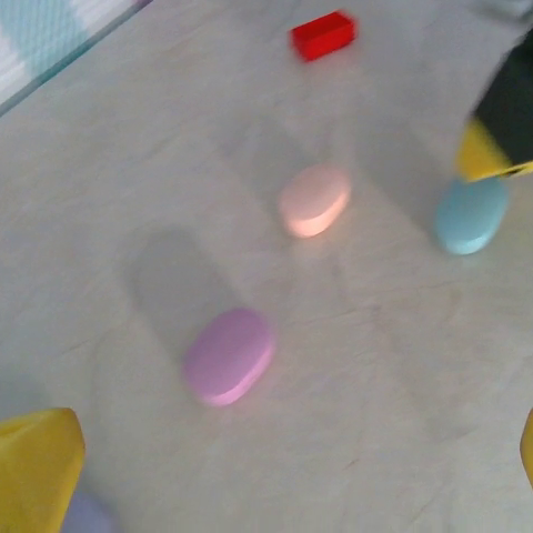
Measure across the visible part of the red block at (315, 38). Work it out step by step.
Real size: about 6.9 cm
Edge pixels: (294, 48), (355, 22)
Size in the image = sqrt((355 - 294)^2 + (48 - 22)^2) = 66 px
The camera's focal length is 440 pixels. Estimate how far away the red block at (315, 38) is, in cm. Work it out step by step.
Distance = focal length * real size / size in the image = 440 * 6.9 / 66 = 46.0 cm
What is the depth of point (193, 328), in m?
0.290
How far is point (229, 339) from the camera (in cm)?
25.5
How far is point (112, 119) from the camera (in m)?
0.423
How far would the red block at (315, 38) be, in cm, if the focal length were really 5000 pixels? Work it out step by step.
Distance = focal length * real size / size in the image = 5000 * 6.9 / 66 = 522.7 cm
